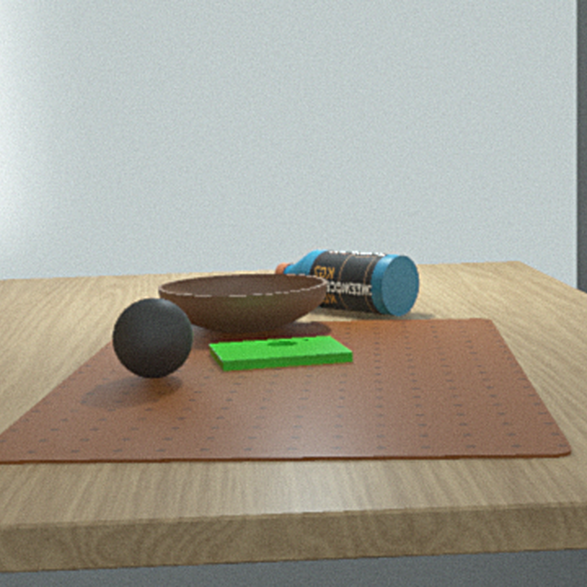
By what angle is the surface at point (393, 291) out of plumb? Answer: Approximately 0 degrees
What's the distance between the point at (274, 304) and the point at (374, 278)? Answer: Approximately 160 mm
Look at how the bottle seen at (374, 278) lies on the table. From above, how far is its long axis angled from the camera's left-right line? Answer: Approximately 43 degrees
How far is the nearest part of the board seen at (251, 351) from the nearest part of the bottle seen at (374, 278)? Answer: Approximately 165 mm
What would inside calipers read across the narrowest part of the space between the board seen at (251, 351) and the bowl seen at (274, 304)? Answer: Approximately 54 mm
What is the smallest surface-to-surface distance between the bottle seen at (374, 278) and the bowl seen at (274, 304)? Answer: Approximately 38 mm
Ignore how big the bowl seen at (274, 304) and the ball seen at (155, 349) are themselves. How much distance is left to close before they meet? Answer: Approximately 132 mm
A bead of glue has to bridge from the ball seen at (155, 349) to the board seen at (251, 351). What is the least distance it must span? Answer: Approximately 31 mm
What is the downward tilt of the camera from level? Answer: Approximately 8 degrees
